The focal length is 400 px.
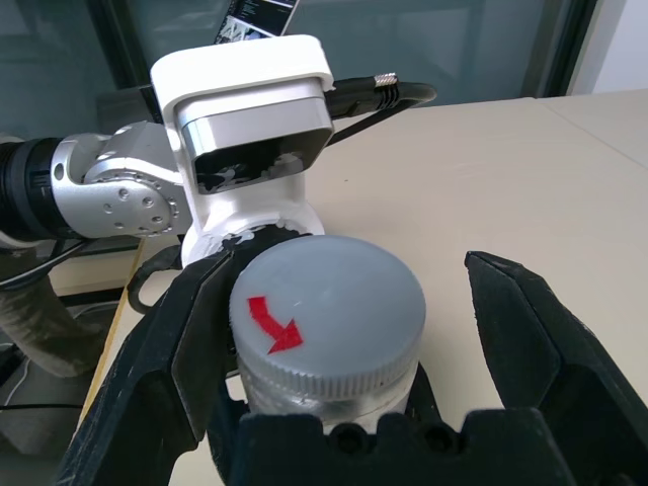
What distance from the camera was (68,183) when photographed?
179 mm

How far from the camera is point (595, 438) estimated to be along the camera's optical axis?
7.1 cm

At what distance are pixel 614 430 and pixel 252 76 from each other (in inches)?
4.75

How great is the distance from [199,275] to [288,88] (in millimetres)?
65

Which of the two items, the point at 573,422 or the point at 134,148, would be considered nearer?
the point at 573,422

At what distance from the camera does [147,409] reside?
7.4 cm

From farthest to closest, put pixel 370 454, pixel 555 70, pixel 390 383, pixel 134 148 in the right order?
pixel 555 70
pixel 134 148
pixel 390 383
pixel 370 454

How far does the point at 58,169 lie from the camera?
0.599 ft

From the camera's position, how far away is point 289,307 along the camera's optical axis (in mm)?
102

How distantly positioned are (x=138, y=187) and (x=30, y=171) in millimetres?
57

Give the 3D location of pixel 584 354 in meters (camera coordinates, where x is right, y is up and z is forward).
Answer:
(0.051, -0.022, 0.076)

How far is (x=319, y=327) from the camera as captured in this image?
0.098 m

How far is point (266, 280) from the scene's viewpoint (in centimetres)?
10.9

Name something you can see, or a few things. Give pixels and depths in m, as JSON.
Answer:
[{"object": "bottle", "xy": [303, 375], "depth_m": 0.088}]

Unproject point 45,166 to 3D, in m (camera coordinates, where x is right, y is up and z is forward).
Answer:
(-0.128, 0.036, 0.186)

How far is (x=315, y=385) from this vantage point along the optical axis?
8.9 centimetres

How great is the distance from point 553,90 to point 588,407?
1738 mm

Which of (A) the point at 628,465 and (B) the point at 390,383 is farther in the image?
(B) the point at 390,383
